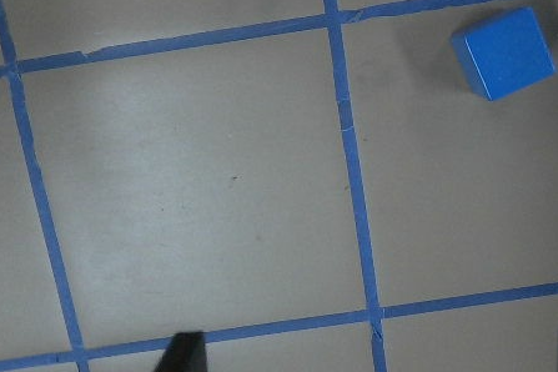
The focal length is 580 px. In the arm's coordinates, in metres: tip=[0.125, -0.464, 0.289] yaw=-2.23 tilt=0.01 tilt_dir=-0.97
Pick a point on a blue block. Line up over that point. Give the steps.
Blue block: at (503, 54)
Where the gripper would land: (351, 166)
Error right in the image: about 0.103 m
Error up in the image: about 0.083 m
Image right, in the arm's axes = (cos(yaw), sin(yaw)) = (cos(-2.23), sin(-2.23)) = (-0.612, -0.790)
Image up, in the arm's axes = (-sin(yaw), cos(yaw)) = (0.790, -0.612)
Move = error right * image right + error up * image up = 0.103 * (-0.612, -0.790) + 0.083 * (0.790, -0.612) = (0.003, -0.132) m
New position = tip + move = (0.125, -0.464) + (0.003, -0.132) = (0.128, -0.596) m
Length of the move = sqrt(0.003^2 + (-0.132)^2) = 0.132 m
Already lined up (within 0.02 m)? 0.132 >= 0.02, so no
